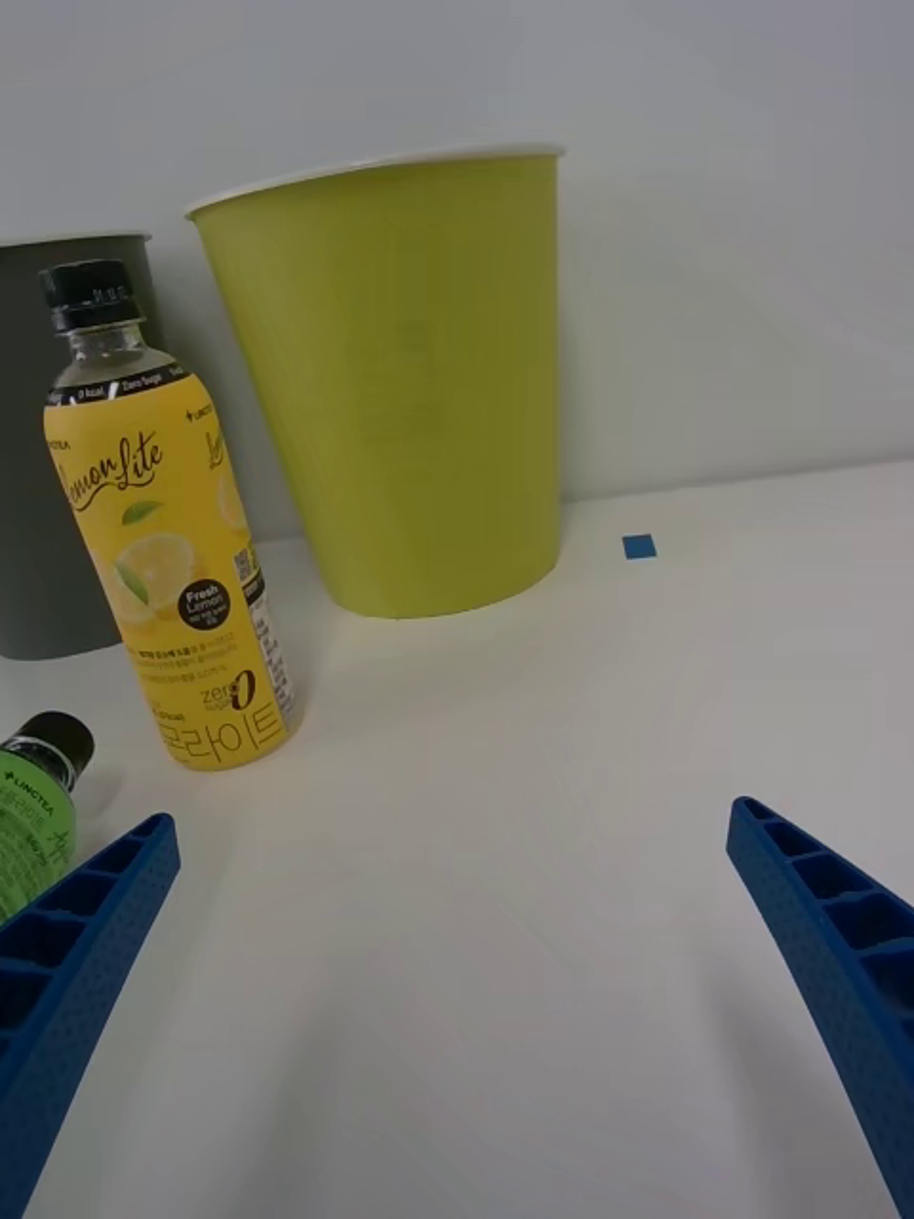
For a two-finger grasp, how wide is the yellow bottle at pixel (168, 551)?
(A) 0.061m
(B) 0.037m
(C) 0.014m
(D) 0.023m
(A) 0.061m

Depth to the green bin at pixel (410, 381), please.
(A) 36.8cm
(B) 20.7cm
(A) 36.8cm

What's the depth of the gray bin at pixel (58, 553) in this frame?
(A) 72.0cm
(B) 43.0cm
(B) 43.0cm

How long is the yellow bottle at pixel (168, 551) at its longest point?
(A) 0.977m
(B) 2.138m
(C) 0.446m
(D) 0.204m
(D) 0.204m

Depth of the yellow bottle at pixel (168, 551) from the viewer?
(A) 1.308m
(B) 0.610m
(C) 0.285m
(C) 0.285m

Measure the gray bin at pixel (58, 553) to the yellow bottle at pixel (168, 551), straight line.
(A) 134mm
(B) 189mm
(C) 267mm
(B) 189mm

